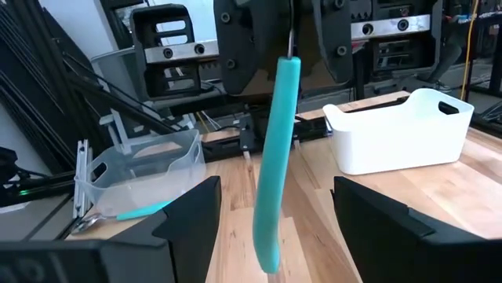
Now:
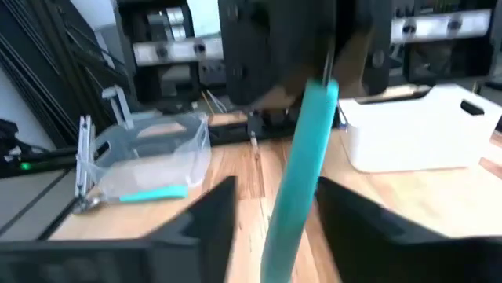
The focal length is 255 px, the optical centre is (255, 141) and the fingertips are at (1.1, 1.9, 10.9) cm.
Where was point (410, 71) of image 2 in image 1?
[374, 66]
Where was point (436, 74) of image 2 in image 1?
[394, 67]
